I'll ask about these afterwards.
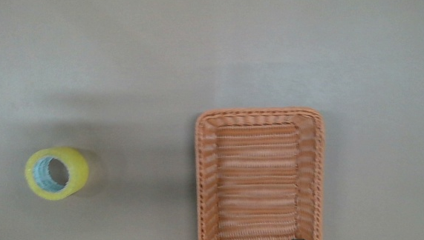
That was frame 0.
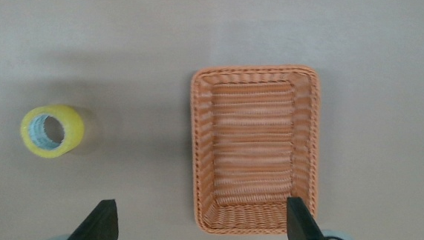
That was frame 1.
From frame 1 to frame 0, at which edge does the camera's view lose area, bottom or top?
Bottom

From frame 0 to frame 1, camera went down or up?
Down

